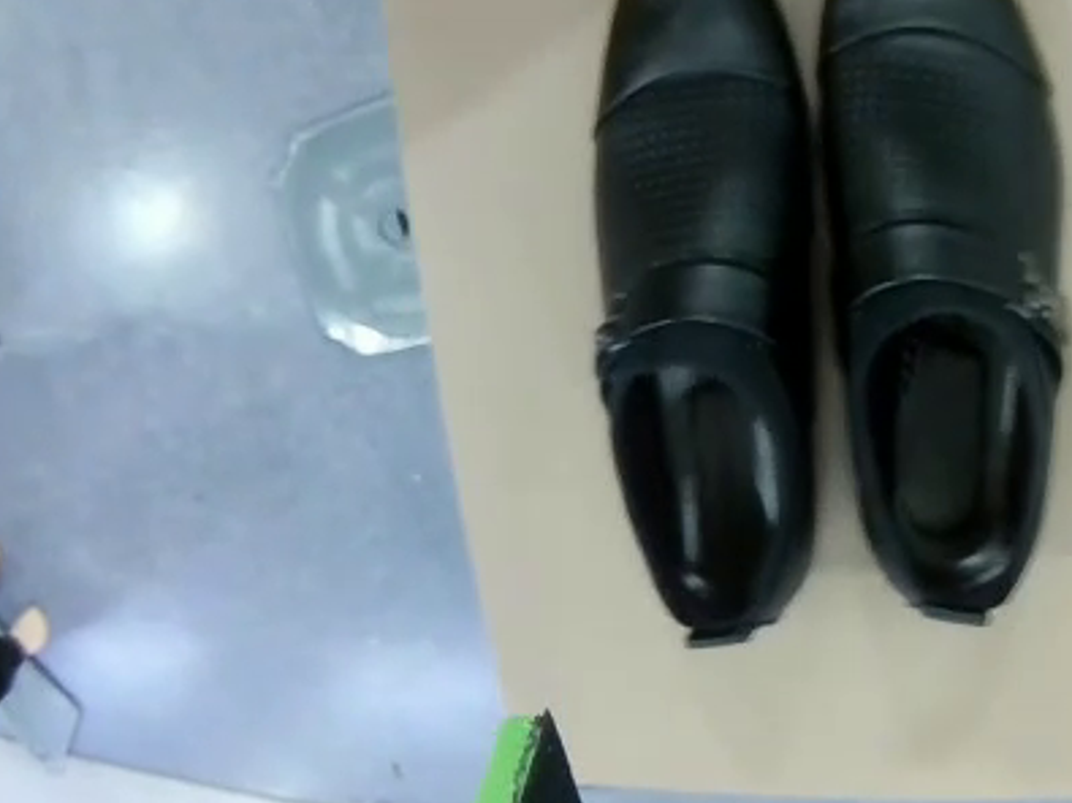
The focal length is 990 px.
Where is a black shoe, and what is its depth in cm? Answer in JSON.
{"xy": [704, 118], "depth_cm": 33.9}
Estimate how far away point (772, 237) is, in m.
0.332
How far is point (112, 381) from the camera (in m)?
1.639
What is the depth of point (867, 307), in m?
0.313
